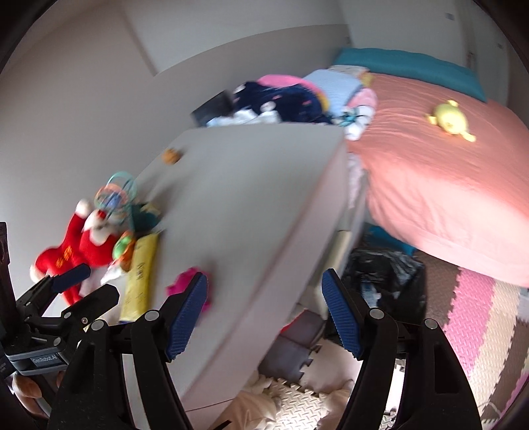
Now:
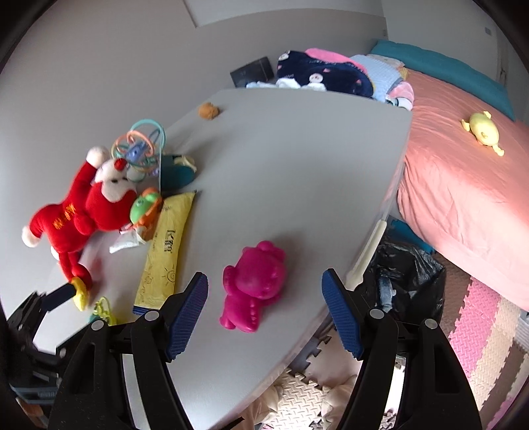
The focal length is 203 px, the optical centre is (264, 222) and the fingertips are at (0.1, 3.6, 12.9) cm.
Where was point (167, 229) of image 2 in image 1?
[139, 262]
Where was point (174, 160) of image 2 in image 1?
[141, 208]
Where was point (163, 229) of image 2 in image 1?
[136, 262]
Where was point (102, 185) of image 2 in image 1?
[91, 231]
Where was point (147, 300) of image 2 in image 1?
[127, 315]
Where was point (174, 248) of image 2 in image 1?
[144, 275]
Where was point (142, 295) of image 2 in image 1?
[124, 312]
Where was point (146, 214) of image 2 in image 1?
[124, 252]
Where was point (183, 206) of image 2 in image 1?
[151, 243]
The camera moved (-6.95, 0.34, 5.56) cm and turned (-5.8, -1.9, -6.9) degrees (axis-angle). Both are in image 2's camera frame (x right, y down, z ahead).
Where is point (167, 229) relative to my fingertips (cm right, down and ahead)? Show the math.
In image 1: (139, 262)
Lens distortion: too large to triangulate
Depth ~ 19.2 cm
Right of the camera ~ -10.0 cm
Down from the camera ~ 0.7 cm
From the fingertips = (right, down, depth) - fingertips = (-10.0, 0.7, 19.2) - (0.1, 3.6, 12.9) = (-10.1, -2.9, 6.3) cm
Would the fingertips close on that exact spot? no
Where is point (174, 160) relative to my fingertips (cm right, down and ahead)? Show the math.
In image 1: (141, 208)
Lens distortion: too large to triangulate
Depth ~ 23.9 cm
Right of the camera ~ -11.8 cm
Down from the camera ~ -8.1 cm
From the fingertips = (right, down, depth) - fingertips = (-11.8, -8.1, 23.9) - (0.1, 3.6, 12.9) = (-11.9, -11.7, 11.0) cm
Would the fingertips close on that exact spot? no
